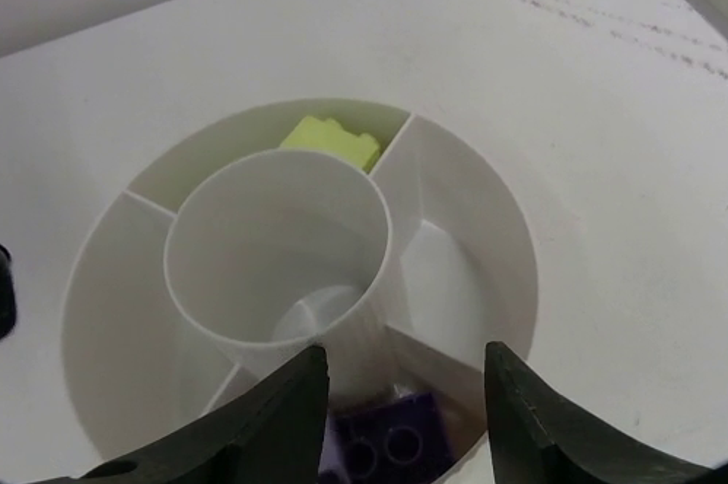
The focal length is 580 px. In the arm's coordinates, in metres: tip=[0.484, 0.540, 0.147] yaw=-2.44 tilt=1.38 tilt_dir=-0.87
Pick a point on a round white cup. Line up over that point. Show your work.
Round white cup: pixel (282, 263)
Going straight down, the gripper lands at: (411, 416)
Offset right in the picture: about -0.048 m
Offset up in the picture: about 0.052 m
Picture right, in the arm's axes = (cos(yaw), sin(yaw)) = (cos(-2.44), sin(-2.44)) = (-0.764, -0.645)
Picture up, in the arm's axes = (-sin(yaw), cos(yaw)) = (0.645, -0.764)
Move = offset right * picture right + offset up * picture up = -0.048 * (-0.764, -0.645) + 0.052 * (0.645, -0.764) = (0.070, -0.009) m
Goal = tip + move = (0.484, 0.540) + (0.070, -0.009) = (0.554, 0.531) m
Length of the move = sqrt(0.070^2 + (-0.009)^2) = 0.071 m
Lined up to begin with (within 0.02 m)? 0.071 >= 0.02, so no
